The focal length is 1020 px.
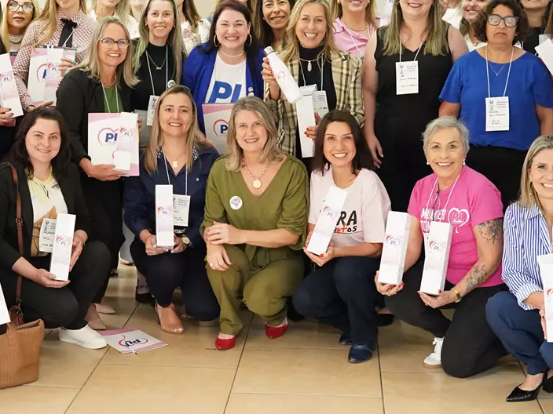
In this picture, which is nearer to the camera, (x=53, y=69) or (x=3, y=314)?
(x=3, y=314)

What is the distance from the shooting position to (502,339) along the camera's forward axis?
13.7ft

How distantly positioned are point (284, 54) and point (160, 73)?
2.17 feet

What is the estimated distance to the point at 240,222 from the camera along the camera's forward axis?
475 centimetres

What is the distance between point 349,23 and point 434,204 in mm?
1200

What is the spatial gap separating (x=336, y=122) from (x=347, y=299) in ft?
2.61

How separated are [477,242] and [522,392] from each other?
63 centimetres

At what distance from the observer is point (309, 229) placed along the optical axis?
4.78m

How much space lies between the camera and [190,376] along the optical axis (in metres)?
4.37

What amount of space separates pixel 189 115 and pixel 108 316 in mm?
1196

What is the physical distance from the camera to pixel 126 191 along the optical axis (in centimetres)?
497

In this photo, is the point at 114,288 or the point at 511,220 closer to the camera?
the point at 511,220

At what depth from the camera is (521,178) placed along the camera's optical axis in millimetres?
4365

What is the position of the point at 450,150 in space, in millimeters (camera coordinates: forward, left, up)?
(4250, -717, 234)

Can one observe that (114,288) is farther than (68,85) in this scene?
Yes

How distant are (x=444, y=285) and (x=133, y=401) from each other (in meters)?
1.41

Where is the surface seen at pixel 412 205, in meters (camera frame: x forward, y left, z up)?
(4.49, -0.59, 0.01)

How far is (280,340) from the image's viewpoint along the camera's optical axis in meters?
4.89

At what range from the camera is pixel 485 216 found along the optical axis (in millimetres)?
4296

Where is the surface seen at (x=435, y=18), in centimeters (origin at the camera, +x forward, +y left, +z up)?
(487, -76, 90)

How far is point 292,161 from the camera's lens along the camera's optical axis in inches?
187

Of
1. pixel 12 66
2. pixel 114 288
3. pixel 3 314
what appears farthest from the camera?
pixel 114 288

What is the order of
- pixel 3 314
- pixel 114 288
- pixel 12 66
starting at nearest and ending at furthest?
pixel 3 314 → pixel 12 66 → pixel 114 288
